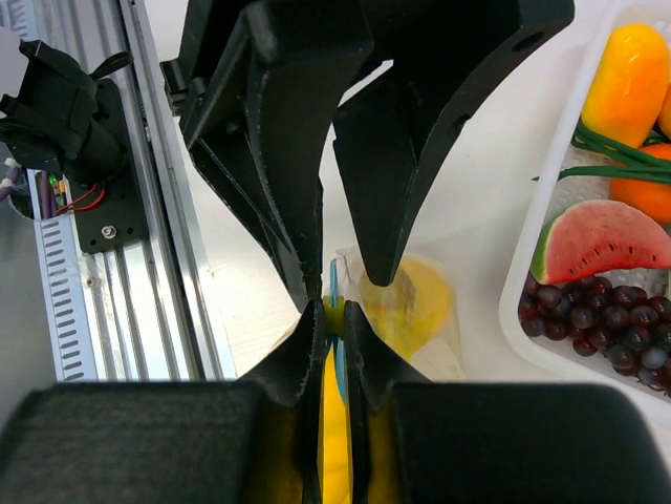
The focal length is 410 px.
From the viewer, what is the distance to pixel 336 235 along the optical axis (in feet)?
1.40

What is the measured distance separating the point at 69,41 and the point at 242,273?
36.4 centimetres

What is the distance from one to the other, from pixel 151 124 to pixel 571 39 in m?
0.49

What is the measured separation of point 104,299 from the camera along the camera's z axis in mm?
418

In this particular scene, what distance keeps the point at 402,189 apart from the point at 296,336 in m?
0.07

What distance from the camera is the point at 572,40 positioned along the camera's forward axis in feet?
1.54

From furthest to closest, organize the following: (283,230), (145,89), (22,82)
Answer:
(145,89), (22,82), (283,230)

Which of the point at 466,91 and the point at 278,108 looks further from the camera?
the point at 466,91

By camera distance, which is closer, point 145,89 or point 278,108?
point 278,108

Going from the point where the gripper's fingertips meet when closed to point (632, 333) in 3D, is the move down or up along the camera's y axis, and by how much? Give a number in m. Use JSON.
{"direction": "down", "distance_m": 0.043}

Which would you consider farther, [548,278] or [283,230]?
[548,278]

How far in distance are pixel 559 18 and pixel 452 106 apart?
0.106 ft

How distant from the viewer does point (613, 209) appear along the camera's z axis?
371mm

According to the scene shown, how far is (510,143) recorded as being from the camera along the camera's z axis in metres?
0.44

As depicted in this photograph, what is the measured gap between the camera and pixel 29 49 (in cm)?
30.4

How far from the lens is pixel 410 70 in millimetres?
123

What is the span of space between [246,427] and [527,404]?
26mm

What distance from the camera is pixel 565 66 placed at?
0.46 meters

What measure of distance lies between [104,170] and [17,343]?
196 mm

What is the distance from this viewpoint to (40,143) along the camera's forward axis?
329mm

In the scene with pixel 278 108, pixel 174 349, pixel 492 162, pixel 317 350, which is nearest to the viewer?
pixel 278 108

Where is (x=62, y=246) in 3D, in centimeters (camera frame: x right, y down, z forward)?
(-29.5, -1.1, 43.2)

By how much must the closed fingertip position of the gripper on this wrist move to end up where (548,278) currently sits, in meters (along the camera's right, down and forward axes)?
(0.175, -0.001, 0.190)

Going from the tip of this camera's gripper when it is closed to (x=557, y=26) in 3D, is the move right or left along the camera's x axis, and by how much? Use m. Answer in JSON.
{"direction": "right", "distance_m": 0.054}

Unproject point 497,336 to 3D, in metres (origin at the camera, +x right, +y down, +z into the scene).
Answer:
(0.154, 0.078, 0.400)

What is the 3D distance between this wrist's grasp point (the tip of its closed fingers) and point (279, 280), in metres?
0.28

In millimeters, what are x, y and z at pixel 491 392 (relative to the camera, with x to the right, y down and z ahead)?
(13, 11, 34)
